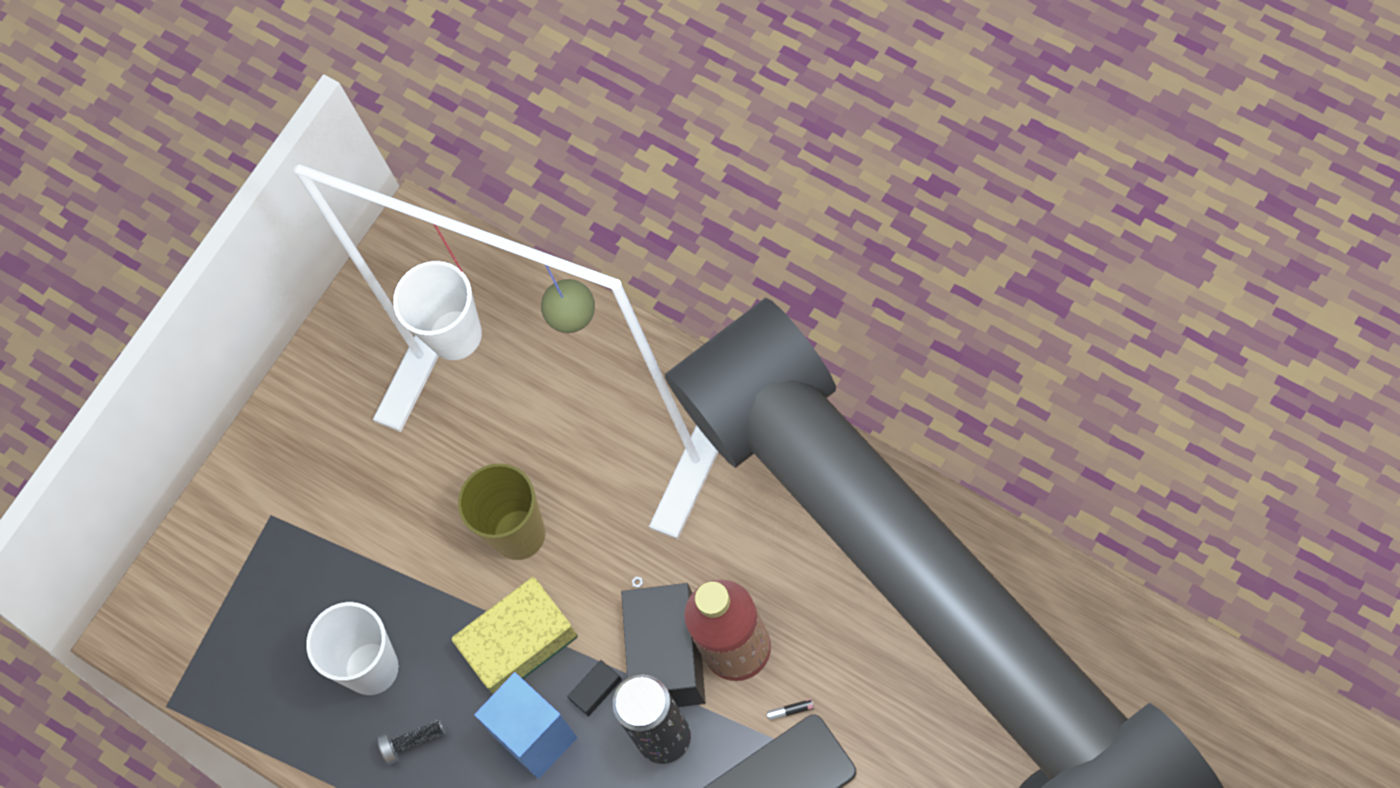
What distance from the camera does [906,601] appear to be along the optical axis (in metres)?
2.345

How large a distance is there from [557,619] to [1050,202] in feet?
4.377

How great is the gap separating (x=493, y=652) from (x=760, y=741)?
10.68 inches

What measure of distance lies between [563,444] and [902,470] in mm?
342

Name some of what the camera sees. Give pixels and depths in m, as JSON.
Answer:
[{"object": "battery", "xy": [790, 709], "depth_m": 2.795}, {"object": "block", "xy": [594, 688], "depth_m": 2.826}]

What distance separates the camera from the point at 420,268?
2663 mm

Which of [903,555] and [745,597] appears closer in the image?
[903,555]

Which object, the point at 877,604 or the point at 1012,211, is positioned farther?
the point at 1012,211

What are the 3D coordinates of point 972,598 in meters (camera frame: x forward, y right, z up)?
(2.317, 0.215, -0.161)

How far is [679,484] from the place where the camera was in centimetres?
289.4

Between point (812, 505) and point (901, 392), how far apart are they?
146.6 centimetres

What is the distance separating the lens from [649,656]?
2.780 m

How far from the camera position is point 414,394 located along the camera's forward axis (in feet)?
9.757

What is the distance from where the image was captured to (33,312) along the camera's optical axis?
4101mm

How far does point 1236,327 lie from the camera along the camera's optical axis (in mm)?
3819

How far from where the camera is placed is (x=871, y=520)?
2.365 m

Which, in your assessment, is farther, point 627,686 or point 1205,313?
point 1205,313

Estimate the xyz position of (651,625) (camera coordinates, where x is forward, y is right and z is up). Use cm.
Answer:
(279.1, -4.6, -22.0)
